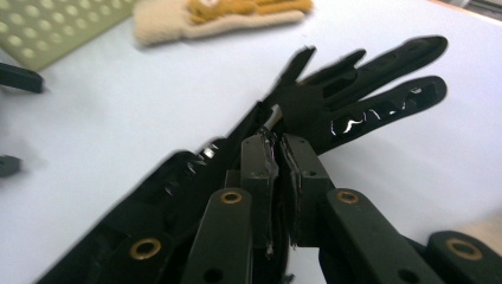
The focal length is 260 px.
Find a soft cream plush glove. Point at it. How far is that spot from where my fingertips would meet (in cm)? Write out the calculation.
Where the fingertips would meet: at (270, 156), depth: about 11.2 cm
Soft cream plush glove: at (165, 24), depth: about 27.0 cm
Forward = object depth - fingertip depth = 27.0 - 11.2 = 15.8 cm
Right of the fingertips: about -9.9 cm
Down from the fingertips: about -13.1 cm
Straight-line distance = sqrt(forward^2 + right^2 + down^2) = sqrt(15.8^2 + (-9.9)^2 + (-13.1)^2) = 22.8 cm
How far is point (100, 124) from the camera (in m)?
0.24
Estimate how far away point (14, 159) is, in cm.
20.8
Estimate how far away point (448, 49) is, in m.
0.25
